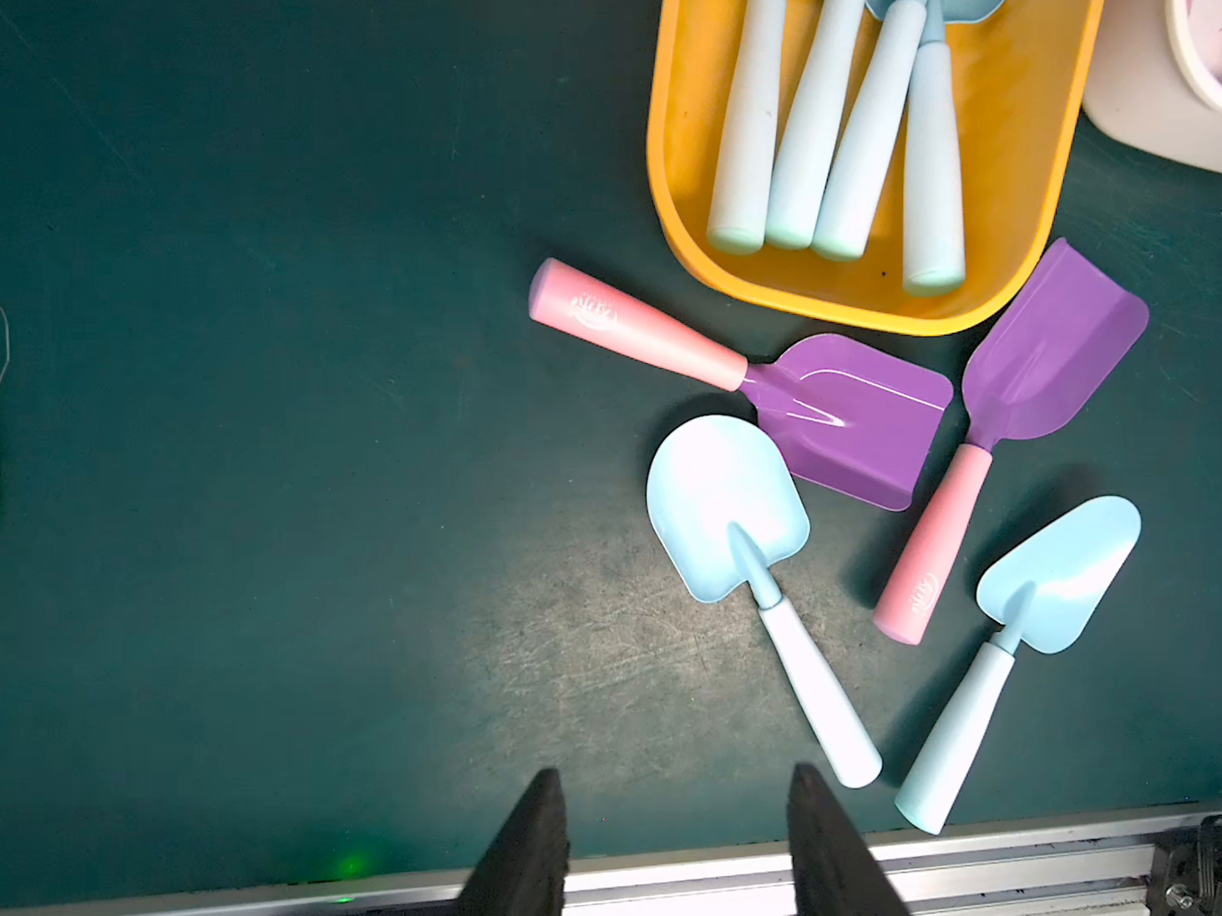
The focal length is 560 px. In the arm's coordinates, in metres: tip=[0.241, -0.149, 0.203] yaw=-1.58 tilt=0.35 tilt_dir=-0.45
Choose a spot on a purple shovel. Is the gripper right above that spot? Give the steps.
Purple shovel: pixel (1073, 322)
Spot straight below the gripper: (619, 484)
Error right in the image ≈ 0.236 m
Error up in the image ≈ 0.076 m
Image right, in the arm's axes = (cos(yaw), sin(yaw)) = (cos(-1.58), sin(-1.58)) = (-0.009, -1.000)
Image up, in the arm's axes = (-sin(yaw), cos(yaw)) = (1.000, -0.009)
Move = error right × image right + error up × image up = 0.236 × (-0.009, -1.000) + 0.076 × (1.000, -0.009) = (0.074, -0.237) m
Target = tip + move = (0.241, -0.149) + (0.074, -0.237) = (0.315, -0.386) m
Distance to move = √(0.074² + (-0.237)²) = 0.248 m
Lined up (within 0.02 m)? 0.248 ≥ 0.02, so no
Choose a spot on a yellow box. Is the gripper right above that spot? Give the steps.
Yellow box: pixel (1023, 54)
Spot straight below the gripper: (619, 484)
Error right in the image ≈ 0.173 m
Error up in the image ≈ 0.181 m
Image right, in the arm's axes = (cos(yaw), sin(yaw)) = (cos(-1.58), sin(-1.58)) = (-0.009, -1.000)
Image up, in the arm's axes = (-sin(yaw), cos(yaw)) = (1.000, -0.009)
Move = error right × image right + error up × image up = 0.173 × (-0.009, -1.000) + 0.181 × (1.000, -0.009) = (0.179, -0.175) m
Target = tip + move = (0.241, -0.149) + (0.179, -0.175) = (0.420, -0.324) m
Distance to move = √(0.179² + (-0.175)²) = 0.250 m
Lined up (within 0.02 m)? 0.250 ≥ 0.02, so no
